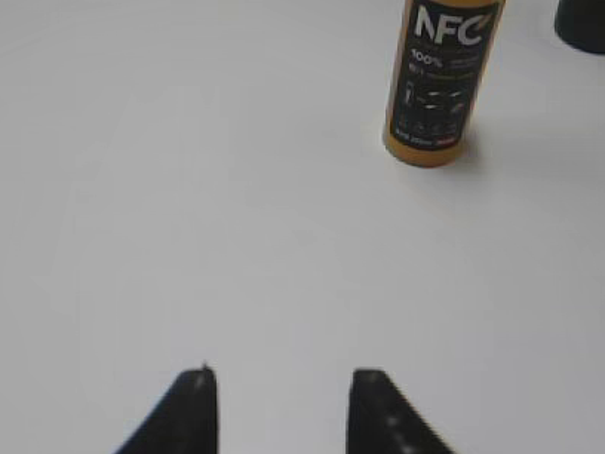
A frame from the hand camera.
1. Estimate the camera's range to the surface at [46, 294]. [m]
0.405
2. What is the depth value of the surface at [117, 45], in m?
0.558
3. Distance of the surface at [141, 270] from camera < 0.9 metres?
yep
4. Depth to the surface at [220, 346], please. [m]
0.386
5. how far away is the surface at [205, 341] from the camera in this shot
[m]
0.387
